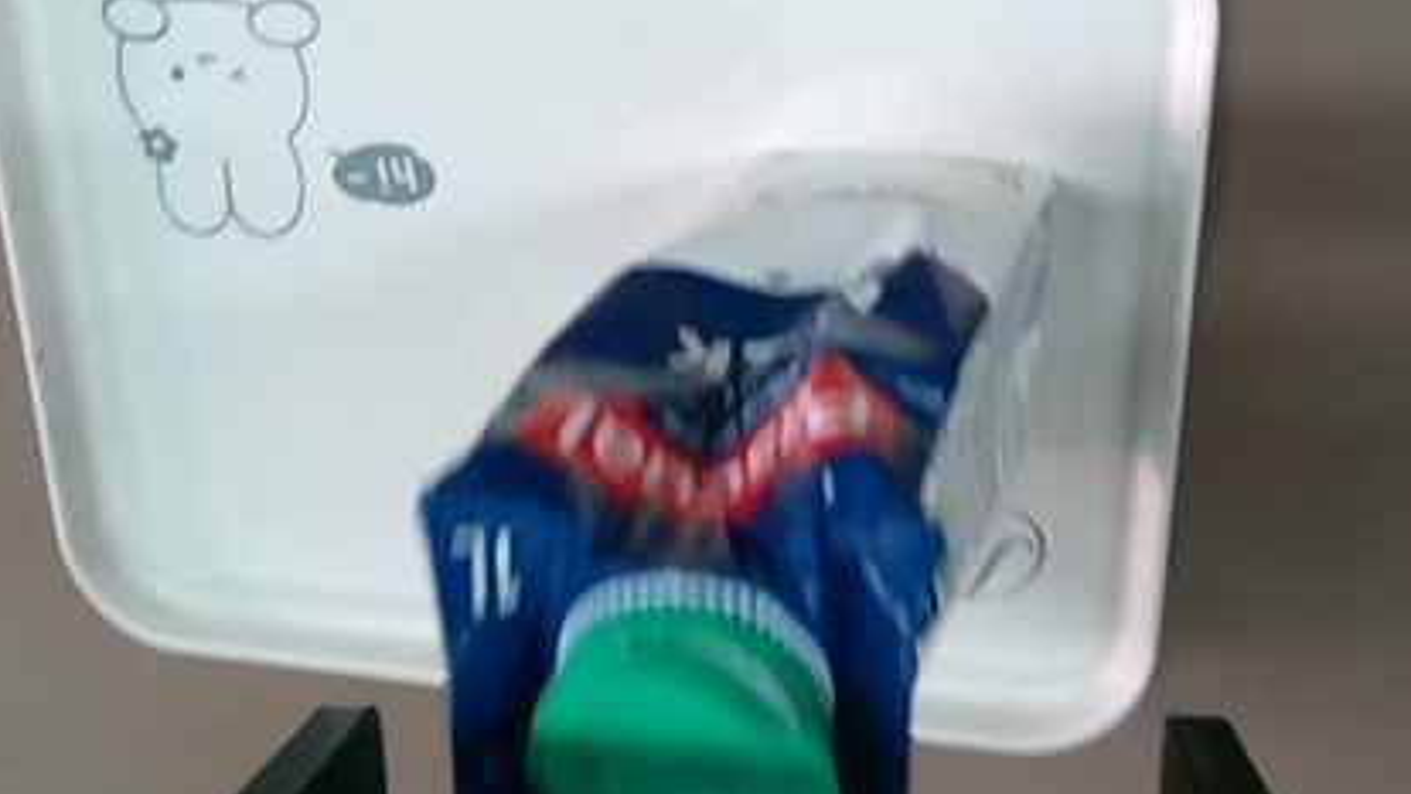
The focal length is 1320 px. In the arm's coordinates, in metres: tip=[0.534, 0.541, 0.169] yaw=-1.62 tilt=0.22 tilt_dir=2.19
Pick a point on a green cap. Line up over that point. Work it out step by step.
Green cap: pixel (679, 761)
Where the gripper would land: (786, 751)
Error right in the picture ≈ -0.004 m
Error up in the picture ≈ 0.018 m
Picture right, in the arm's axes = (cos(yaw), sin(yaw)) = (cos(-1.62), sin(-1.62)) = (-0.049, -0.999)
Picture up, in the arm's axes = (-sin(yaw), cos(yaw)) = (0.999, -0.049)
Move = error right · picture right + error up · picture up = -0.004 · (-0.049, -0.999) + 0.018 · (0.999, -0.049) = (0.018, 0.003) m
Target = tip + move = (0.534, 0.541) + (0.018, 0.003) = (0.552, 0.544) m
Length of the move = √(0.018² + 0.003²) = 0.018 m
Already lined up (within 0.02 m)? 0.018 < 0.02, so yes
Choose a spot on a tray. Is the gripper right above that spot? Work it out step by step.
Tray: pixel (482, 69)
Where the gripper would land: (786, 751)
Error right in the picture ≈ -0.113 m
Error up in the picture ≈ 0.067 m
Picture right, in the arm's axes = (cos(yaw), sin(yaw)) = (cos(-1.62), sin(-1.62)) = (-0.049, -0.999)
Picture up, in the arm's axes = (-sin(yaw), cos(yaw)) = (0.999, -0.049)
Move = error right · picture right + error up · picture up = -0.113 · (-0.049, -0.999) + 0.067 · (0.999, -0.049) = (0.072, 0.110) m
Target = tip + move = (0.534, 0.541) + (0.072, 0.110) = (0.606, 0.651) m
Length of the move = √(0.072² + 0.110²) = 0.131 m
Lined up (within 0.02 m)? 0.131 ≥ 0.02, so no
